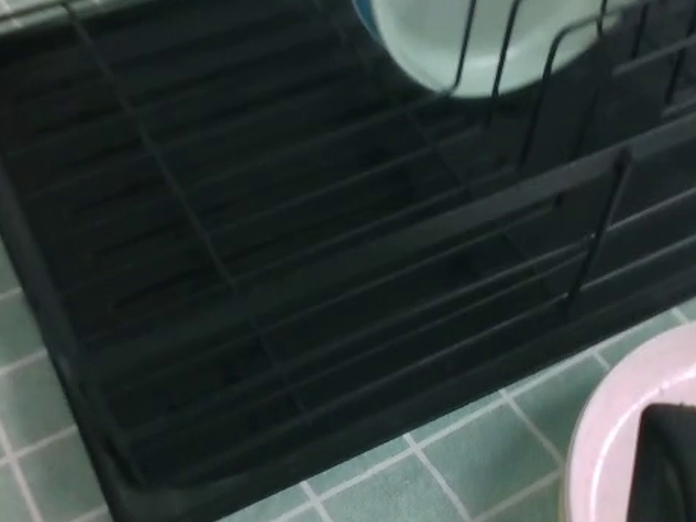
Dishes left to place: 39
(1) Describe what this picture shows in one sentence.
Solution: A black dish rack holding a pale green dish sits on a green tiled surface, with a pink plate partly visible at the lower right.
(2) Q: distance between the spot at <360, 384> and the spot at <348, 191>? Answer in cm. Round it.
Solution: About 12 centimeters.
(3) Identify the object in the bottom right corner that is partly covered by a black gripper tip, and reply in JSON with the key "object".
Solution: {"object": "pink plate"}
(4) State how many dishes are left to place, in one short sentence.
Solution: There are 39 dishes left to place.
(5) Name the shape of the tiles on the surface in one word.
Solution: Square
